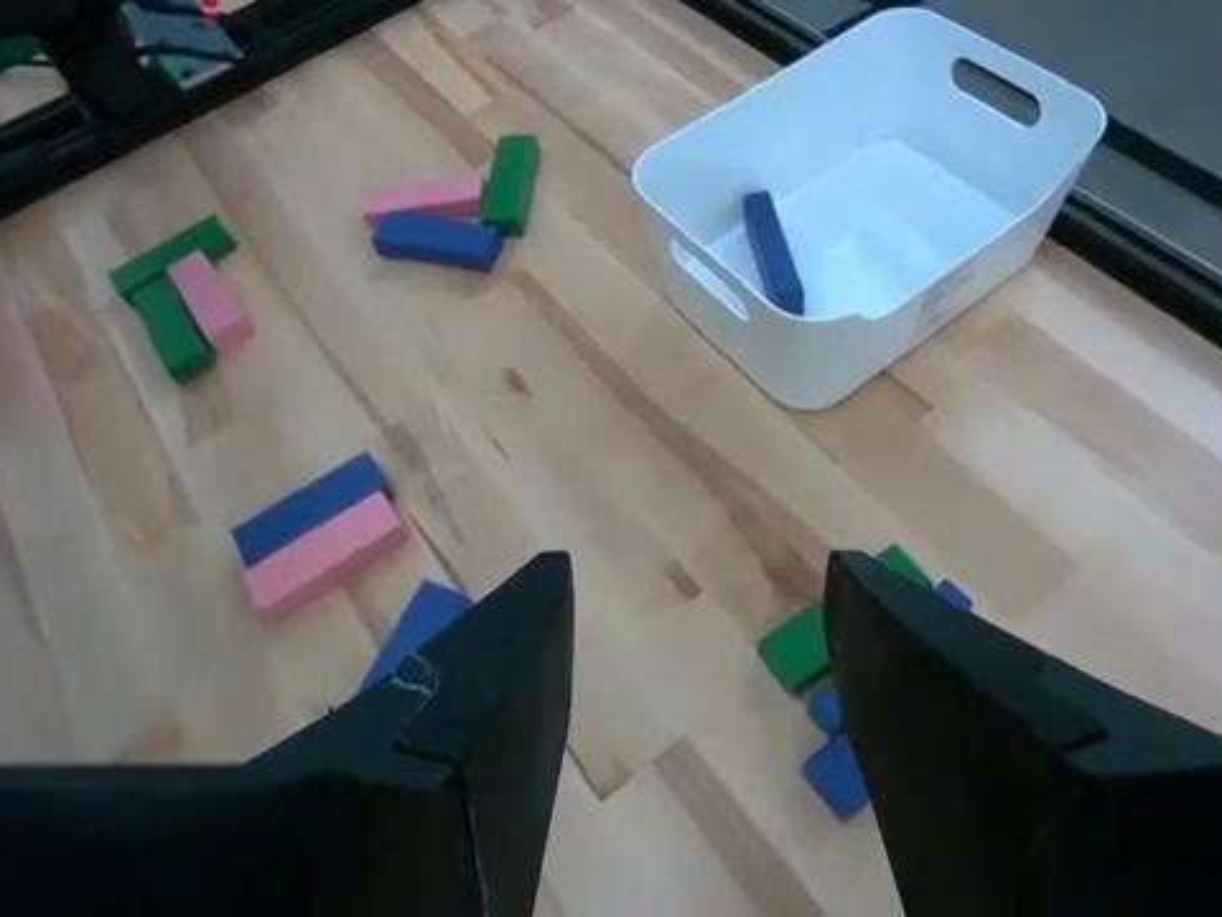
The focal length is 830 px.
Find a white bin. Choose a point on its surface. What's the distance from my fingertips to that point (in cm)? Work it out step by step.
Where the fingertips would meet: pixel (719, 594), depth ≈ 10.9 cm
White bin: pixel (950, 217), depth ≈ 45.7 cm
Forward = object depth - fingertip depth = 45.7 - 10.9 = 34.8 cm
Right of the fingertips ≈ 16.2 cm
Down from the fingertips ≈ -14.9 cm
Straight-line distance = √(forward² + right² + down²) = √(34.8² + 16.2² + (-14.9)²) = 41.2 cm
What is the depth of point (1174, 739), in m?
0.061
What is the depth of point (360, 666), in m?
0.369
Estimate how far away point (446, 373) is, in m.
0.450
